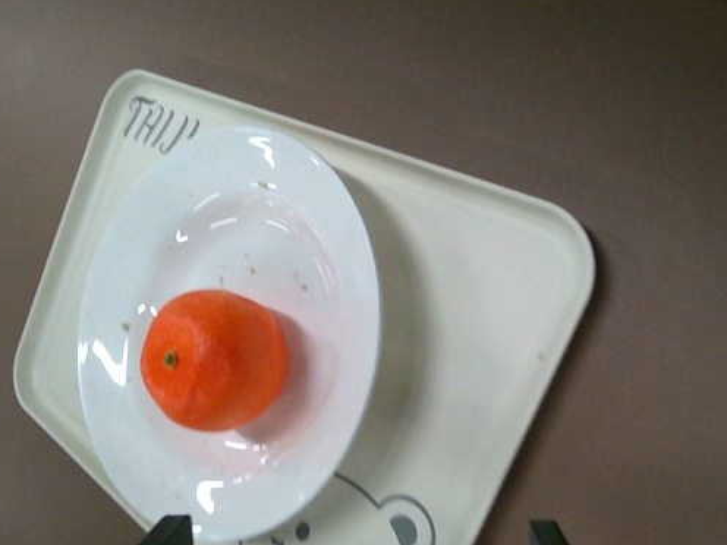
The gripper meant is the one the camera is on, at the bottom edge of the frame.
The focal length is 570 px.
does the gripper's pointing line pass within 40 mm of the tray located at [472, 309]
No
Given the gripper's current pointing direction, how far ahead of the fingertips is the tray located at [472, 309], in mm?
Looks like 116 mm.
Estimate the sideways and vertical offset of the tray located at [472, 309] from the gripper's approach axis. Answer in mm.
To line the gripper up with the tray located at [472, 309] in its own frame, it should move 46 mm to the right and 55 mm up.
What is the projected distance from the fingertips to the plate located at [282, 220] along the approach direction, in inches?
That'd be 7.4 in.
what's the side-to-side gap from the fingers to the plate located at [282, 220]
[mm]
Roughly 59 mm to the left for the plate located at [282, 220].
